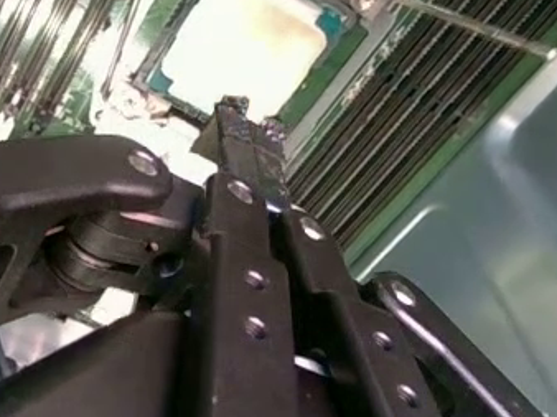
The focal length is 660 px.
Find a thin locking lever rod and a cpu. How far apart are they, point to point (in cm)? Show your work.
Thin locking lever rod: at (473, 25), depth ≈ 20.9 cm
Cpu: at (244, 35), depth ≈ 20.7 cm
Offset in the image plane ≈ 7.4 cm
Depth offset = 20.9 - 20.7 = 0.2 cm
Straight-line distance = sqrt(offset in the image plane^2 + depth offset^2) = sqrt(7.4^2 + 0.2^2) = 7.4 cm
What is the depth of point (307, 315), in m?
0.105
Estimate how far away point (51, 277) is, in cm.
10.9
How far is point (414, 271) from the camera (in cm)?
23.6
